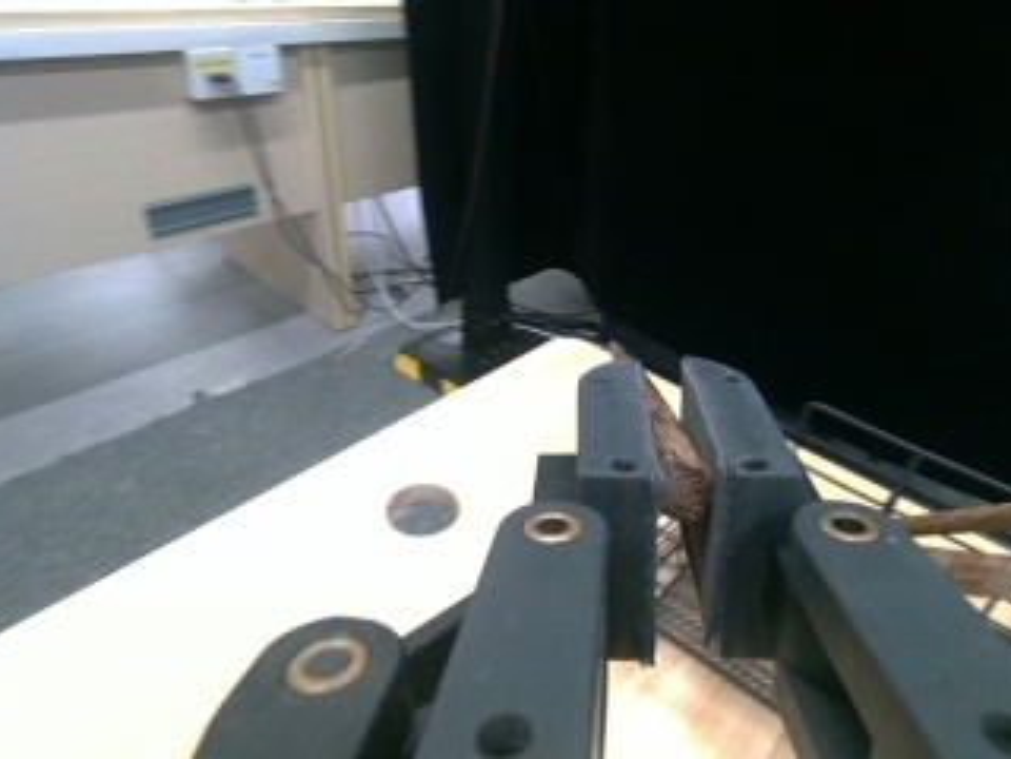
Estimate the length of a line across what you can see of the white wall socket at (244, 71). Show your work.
Real size ≈ 16.7 cm
Edges: (188, 75), (282, 70)
Size in pixels = √((282 - 188)² + (75 - 70)²) = 94 px
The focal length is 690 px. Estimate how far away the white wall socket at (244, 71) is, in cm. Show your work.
Depth = focal length × real size / size in pixels = 690 × 16.7 / 94 = 122.6 cm
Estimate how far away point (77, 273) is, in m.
1.829
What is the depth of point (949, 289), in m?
1.097
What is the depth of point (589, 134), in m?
1.475
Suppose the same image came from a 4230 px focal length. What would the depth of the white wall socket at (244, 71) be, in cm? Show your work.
Depth = focal length × real size / size in pixels = 4230 × 16.7 / 94 = 751.5 cm
